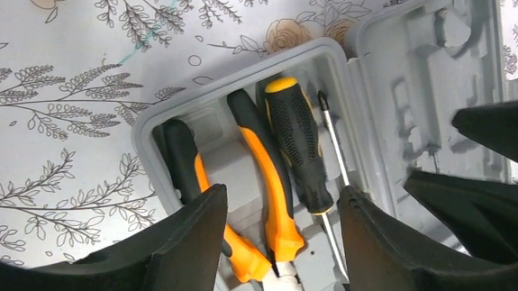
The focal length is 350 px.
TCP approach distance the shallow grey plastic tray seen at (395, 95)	10 cm
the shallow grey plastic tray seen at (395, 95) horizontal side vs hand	right
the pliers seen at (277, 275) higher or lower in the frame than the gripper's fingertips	lower
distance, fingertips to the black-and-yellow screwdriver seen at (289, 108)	5 cm
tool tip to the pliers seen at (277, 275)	9 cm
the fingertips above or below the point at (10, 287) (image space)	above
